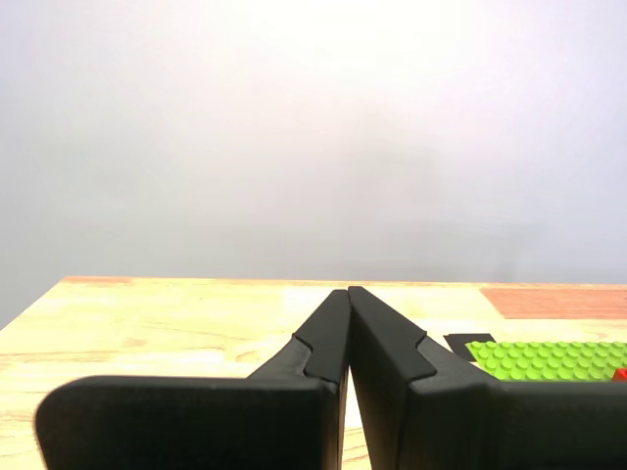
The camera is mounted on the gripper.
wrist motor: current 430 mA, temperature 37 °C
Depth estimate for the baseplate located at 550,357, please. I need it in meters. Just the number.
Answer:
0.395
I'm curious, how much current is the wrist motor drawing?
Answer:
430 mA
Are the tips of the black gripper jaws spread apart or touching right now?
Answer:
Touching
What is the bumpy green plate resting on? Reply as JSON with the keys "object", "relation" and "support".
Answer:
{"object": "bumpy green plate", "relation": "on", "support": "wooden tabletop"}
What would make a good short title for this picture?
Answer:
Robot Gripper at a Wooden Tabletop
